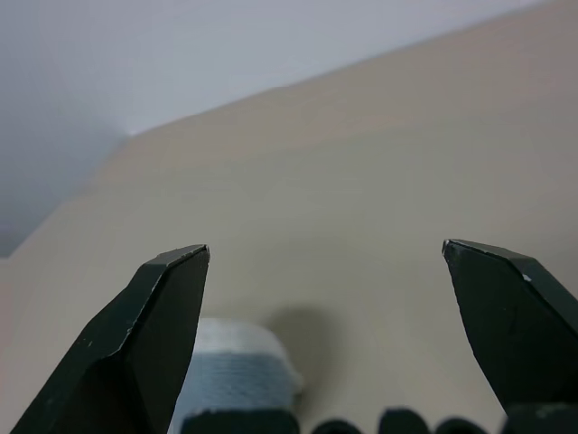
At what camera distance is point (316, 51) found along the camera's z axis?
0.500 metres

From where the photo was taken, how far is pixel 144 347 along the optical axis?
6.4cm

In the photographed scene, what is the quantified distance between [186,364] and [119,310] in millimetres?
26

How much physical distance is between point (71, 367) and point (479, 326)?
87 millimetres

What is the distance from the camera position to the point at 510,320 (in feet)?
0.245

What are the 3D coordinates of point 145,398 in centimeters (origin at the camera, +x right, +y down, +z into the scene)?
(-2.5, 3.3, 6.4)

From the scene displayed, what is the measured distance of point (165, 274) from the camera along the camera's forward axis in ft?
0.248

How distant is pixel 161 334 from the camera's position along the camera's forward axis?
7.0 cm

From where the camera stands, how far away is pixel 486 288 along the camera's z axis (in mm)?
83

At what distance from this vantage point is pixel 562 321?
62 mm

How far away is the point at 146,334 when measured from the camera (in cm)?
6.5

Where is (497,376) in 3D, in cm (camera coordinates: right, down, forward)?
(4.8, 3.6, 7.9)

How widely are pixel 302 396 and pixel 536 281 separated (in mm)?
169

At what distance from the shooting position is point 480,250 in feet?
0.286

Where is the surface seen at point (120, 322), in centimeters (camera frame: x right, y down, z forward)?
(-2.9, 1.9, 6.3)

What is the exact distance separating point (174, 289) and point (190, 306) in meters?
0.012

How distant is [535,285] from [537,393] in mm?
21
